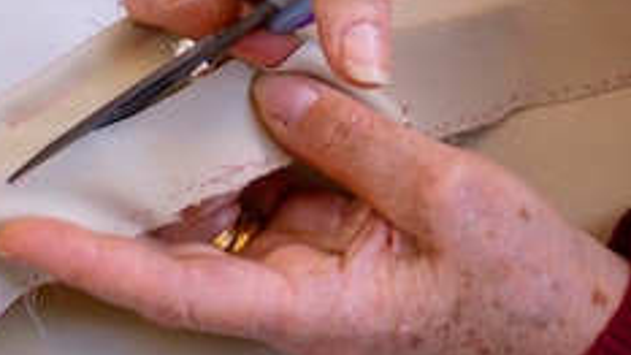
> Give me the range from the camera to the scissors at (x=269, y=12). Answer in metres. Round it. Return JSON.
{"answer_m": 0.68}
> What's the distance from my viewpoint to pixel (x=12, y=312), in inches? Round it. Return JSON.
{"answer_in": 28}
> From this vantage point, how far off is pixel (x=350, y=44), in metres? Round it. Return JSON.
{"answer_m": 0.66}
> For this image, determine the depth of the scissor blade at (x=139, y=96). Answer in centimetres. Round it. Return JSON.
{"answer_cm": 68}
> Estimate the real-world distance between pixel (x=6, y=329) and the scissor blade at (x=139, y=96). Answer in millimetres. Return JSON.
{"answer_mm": 78}
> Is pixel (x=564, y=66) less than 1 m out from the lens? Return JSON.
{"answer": true}
